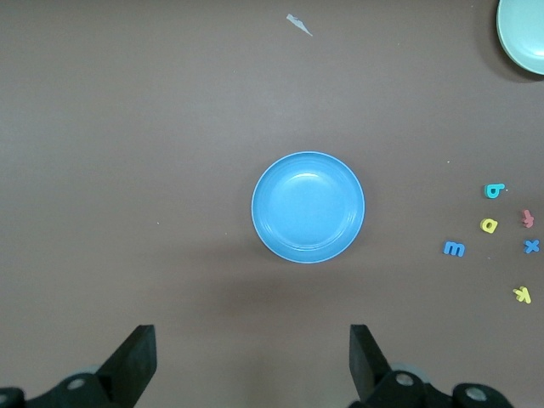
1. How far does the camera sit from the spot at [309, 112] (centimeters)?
Roughly 58.2 cm.
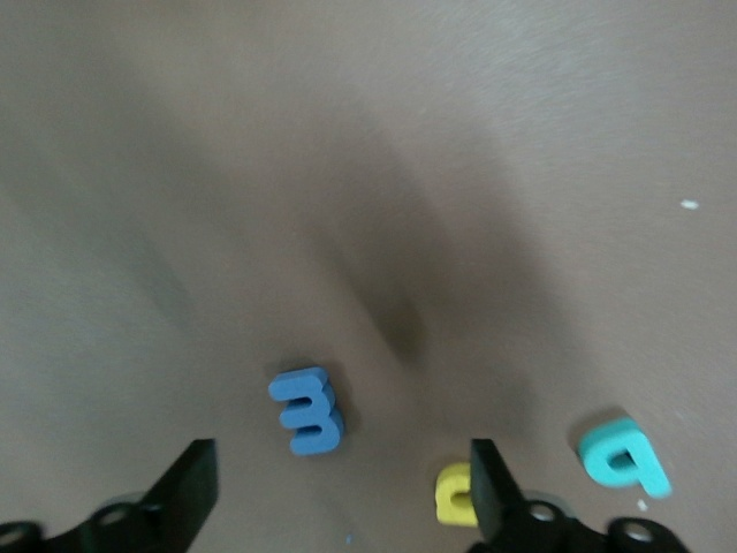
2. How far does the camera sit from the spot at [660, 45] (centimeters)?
Roughly 13.5 cm.
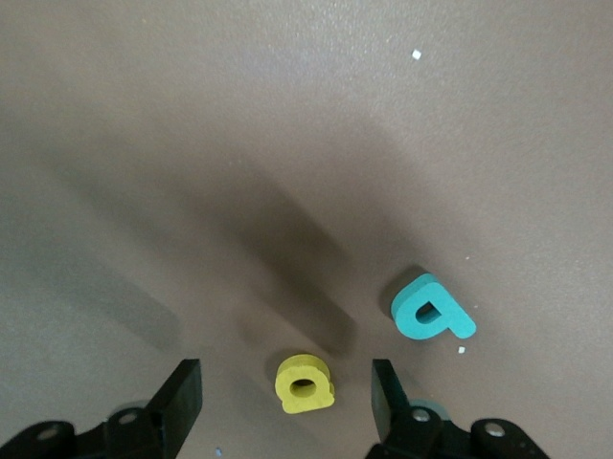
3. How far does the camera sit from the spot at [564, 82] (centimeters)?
Roughly 12.8 cm.
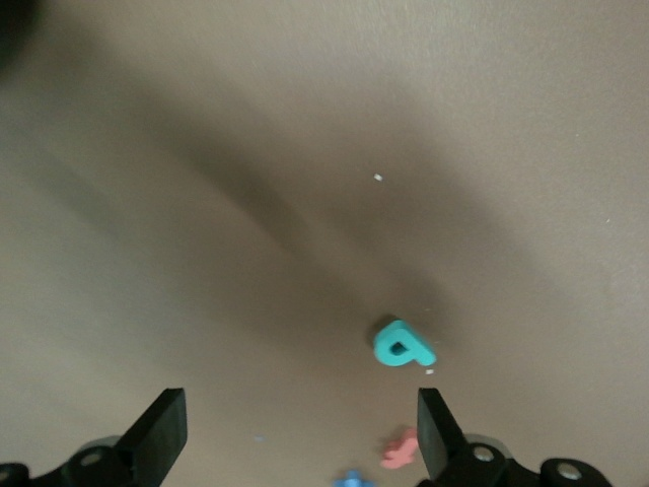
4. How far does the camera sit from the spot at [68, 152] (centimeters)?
Roughly 20.1 cm.
